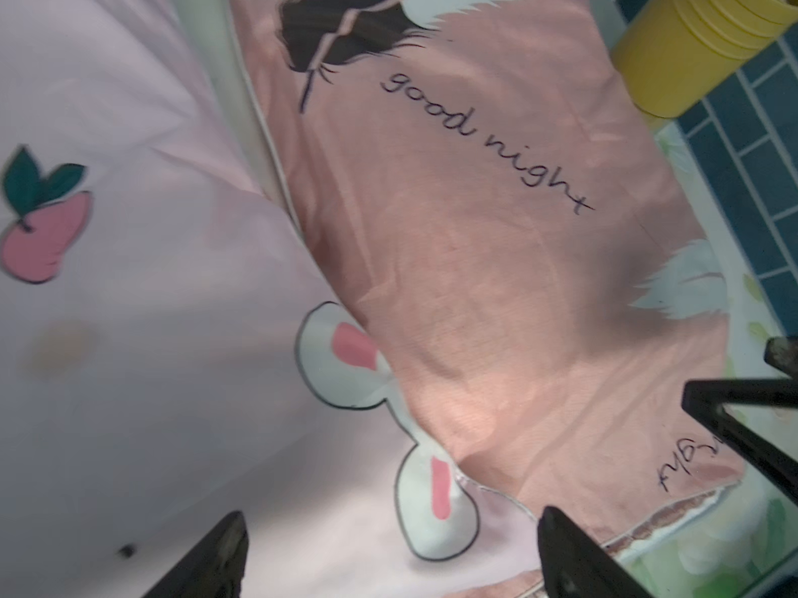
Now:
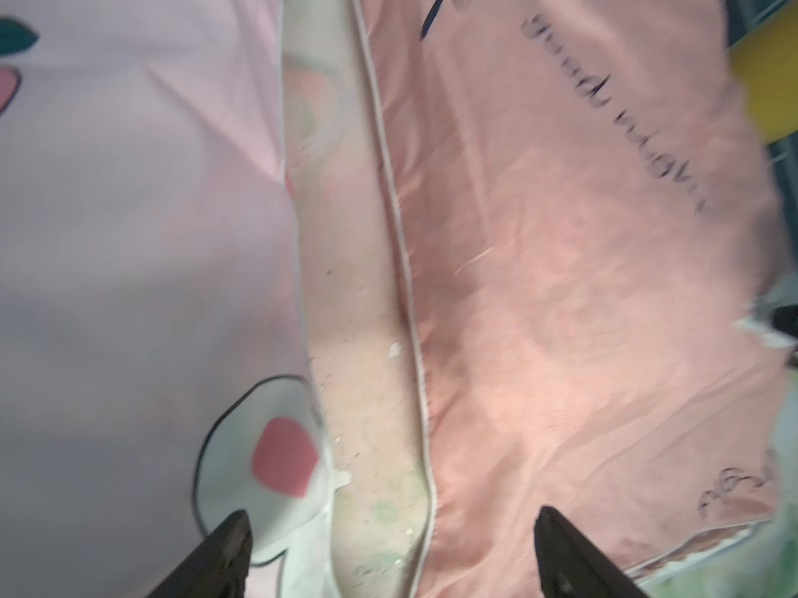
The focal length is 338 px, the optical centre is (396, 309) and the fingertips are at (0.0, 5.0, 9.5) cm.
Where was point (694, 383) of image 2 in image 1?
[601, 368]
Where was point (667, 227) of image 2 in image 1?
[541, 232]
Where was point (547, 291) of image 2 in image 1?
[429, 315]
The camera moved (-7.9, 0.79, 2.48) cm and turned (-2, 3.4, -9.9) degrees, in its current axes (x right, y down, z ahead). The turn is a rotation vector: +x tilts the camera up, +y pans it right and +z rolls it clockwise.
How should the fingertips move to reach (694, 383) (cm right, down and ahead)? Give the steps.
Same point in image 1: (601, 368)
Lens distortion: small
With the camera's turn undone = (601, 368) rotated by (2, -3.4, 9.9) degrees = (562, 386)
Shift in x = 562 - 694 = -132 px
Pixels from centre = 562 - 396 = 166 px
Depth = (focal length · move right - pixels from centre · move ahead) / shift = (338 · (-7.9) - 166 · 2.48) / (-132) = (-2670.2 - 411.68) / (-132) = -3081.88 / (-132) = 23.3 cm
Right of the camera ≈ 20.6 cm
Down from the camera ≈ 4.8 cm
From the fingertips = (right, down, depth) - fingertips = (20.6, 4.8, 23.3) - (0.0, 5.0, 9.5) = (20.6, -0.2, 13.8) cm
Between the fingers? no
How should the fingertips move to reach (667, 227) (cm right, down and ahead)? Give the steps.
Same point in image 1: (541, 232)
Lens distortion: small
With the camera's turn undone = (541, 232) rotated by (2, -3.4, 9.9) degrees = (531, 246)
Shift in x = 531 - 667 = -136 px
Pixels from centre = 531 - 396 = 135 px
Depth = (focal length · move right - pixels from centre · move ahead) / shift = (338 · (-7.9) - 135 · 2.48) / (-136) = (-2670.2 - 334.8) / (-136) = -3005 / (-136) = 22.1 cm
Right of the camera ≈ 17.7 cm
Down from the camera ≈ -5.0 cm
From the fingertips = (right, down, depth) - fingertips = (17.7, -5.0, 22.1) - (0.0, 5.0, 9.5) = (17.7, -10.0, 12.6) cm
Between the fingers? no
